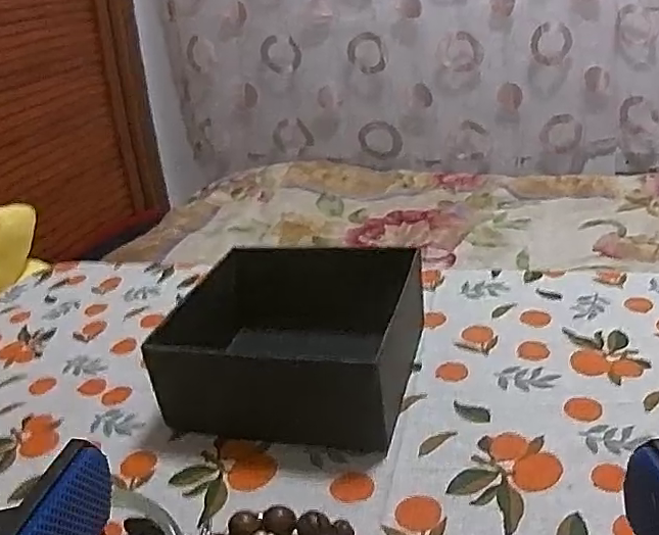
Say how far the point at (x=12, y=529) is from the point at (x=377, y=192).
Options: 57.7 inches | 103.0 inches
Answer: 57.7 inches
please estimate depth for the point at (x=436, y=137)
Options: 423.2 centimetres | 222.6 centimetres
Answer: 222.6 centimetres
